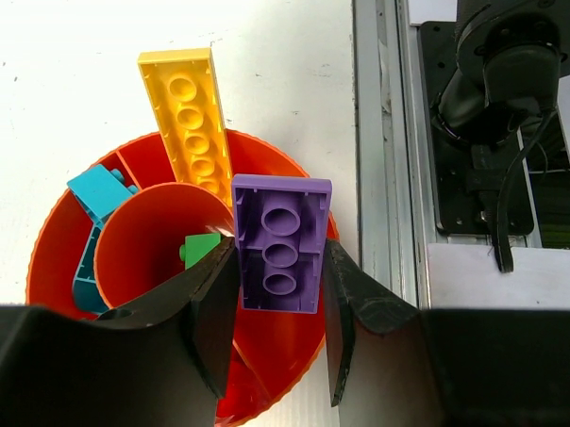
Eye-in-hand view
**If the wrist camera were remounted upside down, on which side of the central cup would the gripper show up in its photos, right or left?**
left

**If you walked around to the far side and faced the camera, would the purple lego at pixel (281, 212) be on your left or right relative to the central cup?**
left

